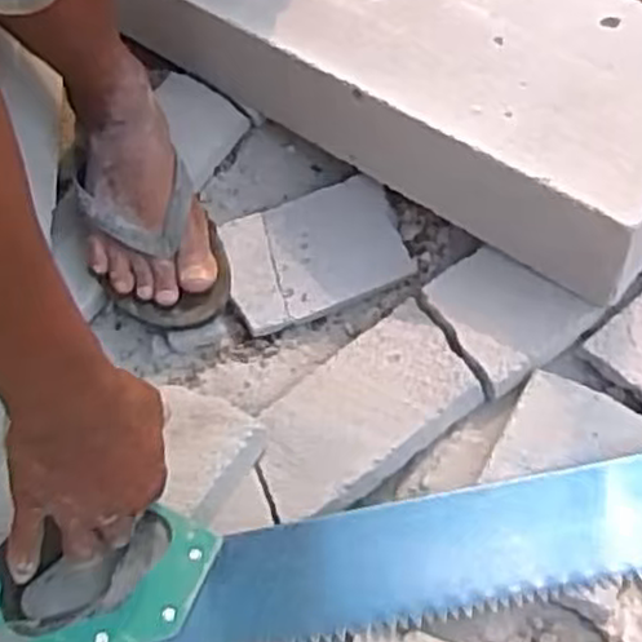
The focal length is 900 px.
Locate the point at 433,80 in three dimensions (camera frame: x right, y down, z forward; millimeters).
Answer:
(86, -183, 669)

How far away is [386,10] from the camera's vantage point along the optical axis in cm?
71.5

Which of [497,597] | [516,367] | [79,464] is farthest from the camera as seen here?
[516,367]

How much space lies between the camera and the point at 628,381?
66.9cm

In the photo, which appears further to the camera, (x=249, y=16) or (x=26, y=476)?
(x=249, y=16)

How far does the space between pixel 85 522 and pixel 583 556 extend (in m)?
0.32

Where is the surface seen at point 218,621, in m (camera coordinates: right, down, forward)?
(-0.066, 0.188, 0.599)

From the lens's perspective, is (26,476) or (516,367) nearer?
(26,476)

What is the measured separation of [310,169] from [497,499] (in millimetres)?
347

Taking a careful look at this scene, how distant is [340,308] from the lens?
776 mm

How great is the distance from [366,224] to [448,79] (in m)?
0.16

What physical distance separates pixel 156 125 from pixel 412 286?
0.25 metres

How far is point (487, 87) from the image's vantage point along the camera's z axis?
66.1 cm

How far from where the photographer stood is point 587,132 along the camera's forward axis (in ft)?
2.07

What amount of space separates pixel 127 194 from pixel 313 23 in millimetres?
207

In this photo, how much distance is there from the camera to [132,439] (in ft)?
1.65

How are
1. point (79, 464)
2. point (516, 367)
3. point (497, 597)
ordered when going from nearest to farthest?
point (79, 464), point (497, 597), point (516, 367)

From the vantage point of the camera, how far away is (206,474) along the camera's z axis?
25.73 inches

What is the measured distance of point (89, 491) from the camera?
506mm

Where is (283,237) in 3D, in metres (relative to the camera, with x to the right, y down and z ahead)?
(-0.033, -0.074, 0.769)

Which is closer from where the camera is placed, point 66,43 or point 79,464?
point 79,464

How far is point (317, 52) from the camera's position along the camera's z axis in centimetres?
69.6

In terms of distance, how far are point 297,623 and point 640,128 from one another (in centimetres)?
40.5
